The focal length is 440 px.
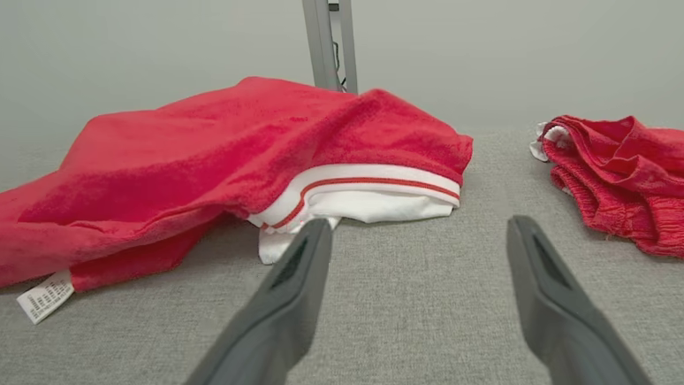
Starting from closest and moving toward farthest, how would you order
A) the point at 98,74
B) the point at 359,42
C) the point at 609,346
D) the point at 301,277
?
the point at 609,346
the point at 301,277
the point at 359,42
the point at 98,74

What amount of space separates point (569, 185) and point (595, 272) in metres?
0.069

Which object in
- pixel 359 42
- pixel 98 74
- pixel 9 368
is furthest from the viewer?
pixel 98 74

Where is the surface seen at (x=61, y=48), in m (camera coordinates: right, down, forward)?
(-0.416, -0.216, 0.714)

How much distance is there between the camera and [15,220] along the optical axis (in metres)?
0.242

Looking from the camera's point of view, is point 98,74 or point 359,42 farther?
point 98,74

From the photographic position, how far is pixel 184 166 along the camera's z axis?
24.7cm

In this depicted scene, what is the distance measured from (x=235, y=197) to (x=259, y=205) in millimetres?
12

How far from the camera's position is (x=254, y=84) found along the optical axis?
13.27 inches

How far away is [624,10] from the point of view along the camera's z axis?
58.2 centimetres

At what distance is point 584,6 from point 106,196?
2.123 ft

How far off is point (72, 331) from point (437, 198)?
0.664ft

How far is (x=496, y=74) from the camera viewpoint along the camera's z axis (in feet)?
2.170

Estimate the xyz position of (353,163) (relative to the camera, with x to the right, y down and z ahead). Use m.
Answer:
(0.007, -0.018, 0.275)

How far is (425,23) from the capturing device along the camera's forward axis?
63.6 centimetres

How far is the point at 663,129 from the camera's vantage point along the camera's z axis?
0.247 metres

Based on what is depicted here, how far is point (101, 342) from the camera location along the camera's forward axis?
0.717 ft

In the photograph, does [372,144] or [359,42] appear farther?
[359,42]

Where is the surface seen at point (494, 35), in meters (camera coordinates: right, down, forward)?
(0.228, -0.237, 0.631)

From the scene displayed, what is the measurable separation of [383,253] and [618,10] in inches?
23.28

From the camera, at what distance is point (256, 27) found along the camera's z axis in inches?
26.19

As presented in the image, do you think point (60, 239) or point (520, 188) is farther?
point (520, 188)

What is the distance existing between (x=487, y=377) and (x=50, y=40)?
785 millimetres
